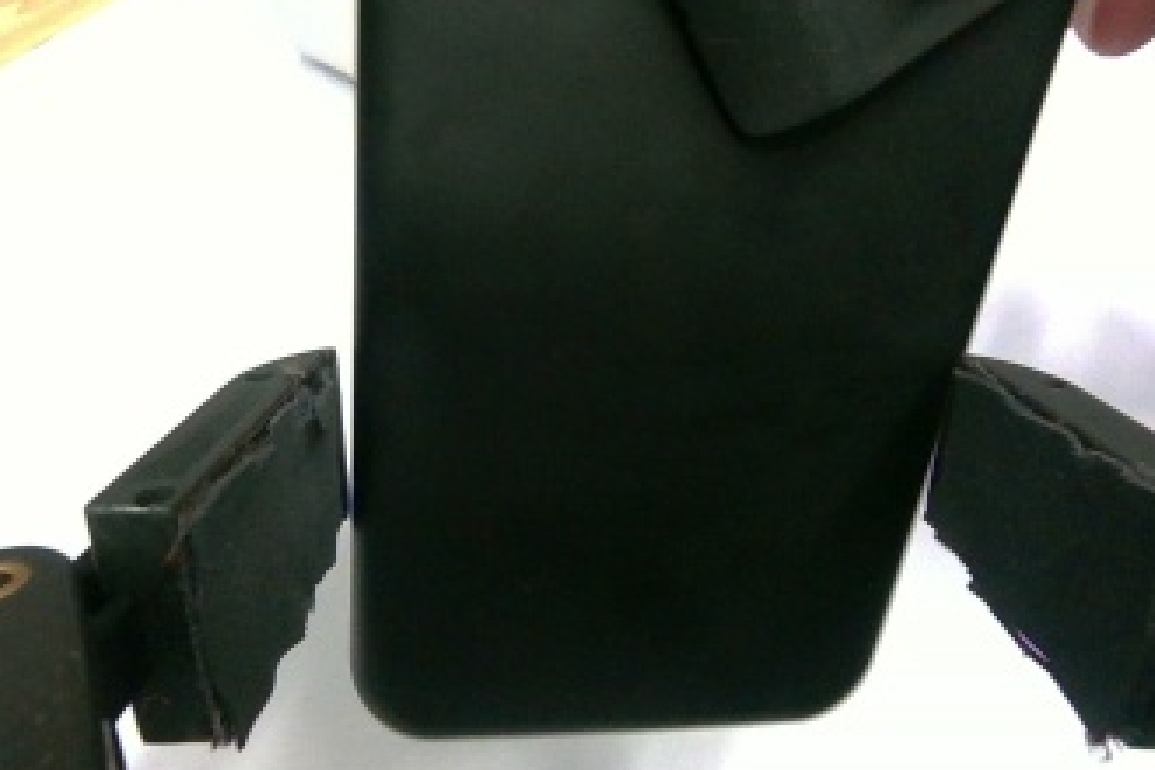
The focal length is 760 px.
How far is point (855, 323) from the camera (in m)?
0.09
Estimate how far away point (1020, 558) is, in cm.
8.0
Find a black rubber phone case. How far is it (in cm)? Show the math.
Position in the image: (680, 218)
Opposite edges: (358, 342), (964, 342)
Span in the image = 964 − 358 = 606 px
True span ≈ 6.9 cm
Distance = focal length × true span / span in the image = 760 × 6.9 / 606 = 8.7 cm
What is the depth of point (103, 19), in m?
0.35
